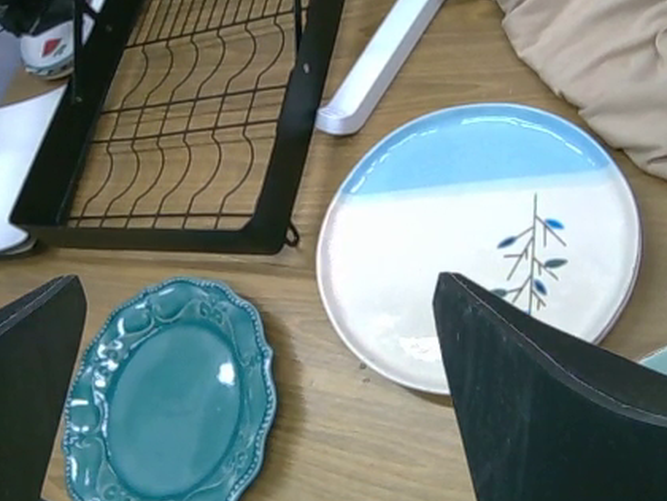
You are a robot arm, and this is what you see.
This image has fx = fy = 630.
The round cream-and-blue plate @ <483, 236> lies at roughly 42.3 centimeters from the camera.
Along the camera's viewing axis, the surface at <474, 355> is 12.3 centimeters out.
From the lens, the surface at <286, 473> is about 43.6 centimeters away.
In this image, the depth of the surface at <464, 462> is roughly 39.2 centimeters.
